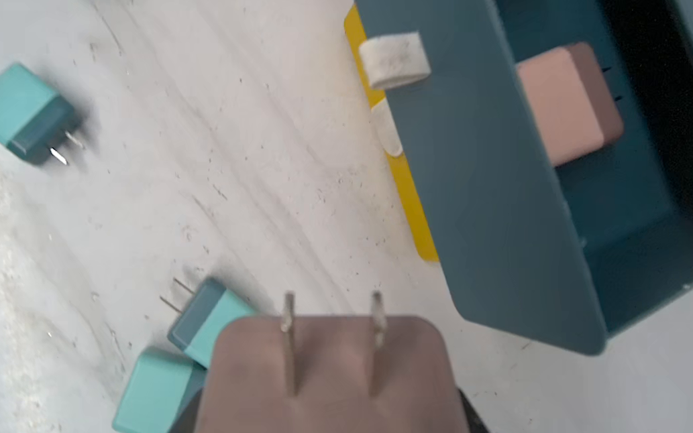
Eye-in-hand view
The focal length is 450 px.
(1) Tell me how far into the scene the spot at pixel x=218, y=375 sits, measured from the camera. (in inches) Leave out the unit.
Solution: 2.9
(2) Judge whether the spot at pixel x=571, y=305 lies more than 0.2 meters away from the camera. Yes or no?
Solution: No.
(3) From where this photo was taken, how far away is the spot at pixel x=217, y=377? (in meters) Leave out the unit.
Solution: 0.074
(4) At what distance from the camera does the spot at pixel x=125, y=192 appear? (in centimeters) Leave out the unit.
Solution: 29.1
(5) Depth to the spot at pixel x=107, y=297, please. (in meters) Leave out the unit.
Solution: 0.285
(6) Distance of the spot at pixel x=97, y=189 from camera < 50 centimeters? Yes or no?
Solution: Yes.
